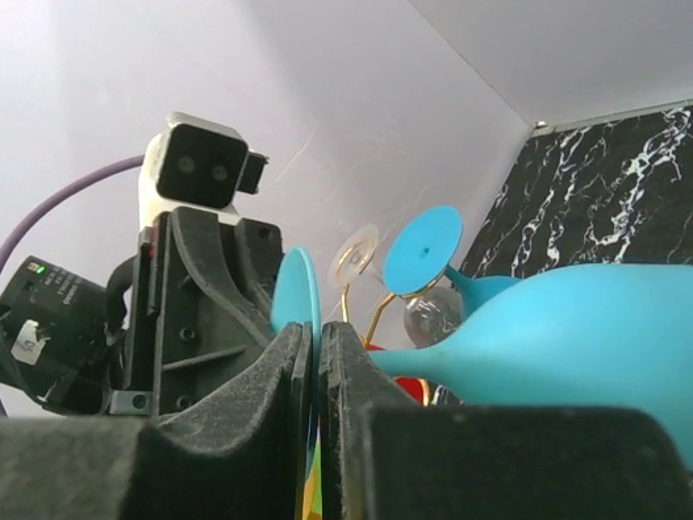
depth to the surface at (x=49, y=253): 64.0 cm
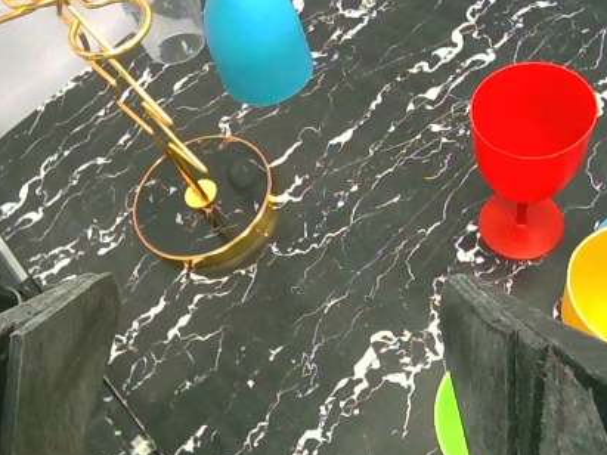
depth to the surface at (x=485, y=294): 12.3 cm
